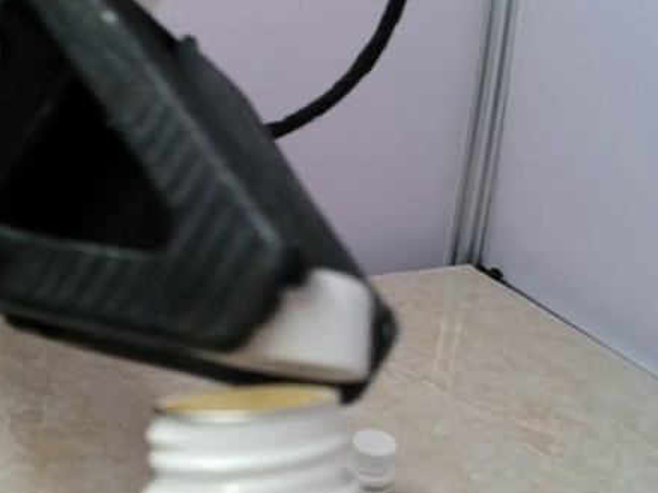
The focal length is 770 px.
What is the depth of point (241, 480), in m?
0.077
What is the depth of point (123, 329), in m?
0.092
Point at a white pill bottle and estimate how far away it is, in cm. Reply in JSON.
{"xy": [248, 463], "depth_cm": 7.7}
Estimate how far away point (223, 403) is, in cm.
8.3
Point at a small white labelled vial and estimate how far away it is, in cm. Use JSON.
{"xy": [373, 448], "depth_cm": 46.5}
